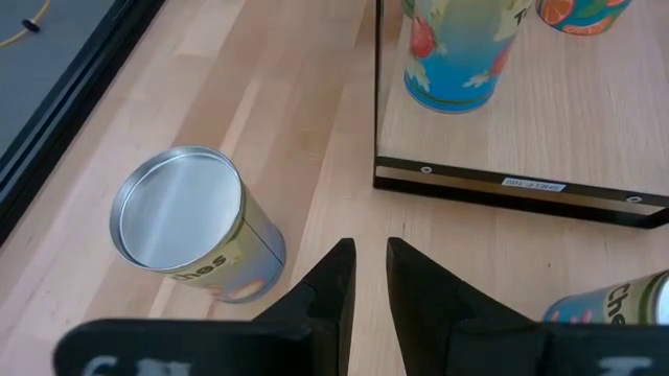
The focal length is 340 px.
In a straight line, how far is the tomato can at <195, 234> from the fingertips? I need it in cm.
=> About 9.5 cm straight-line.
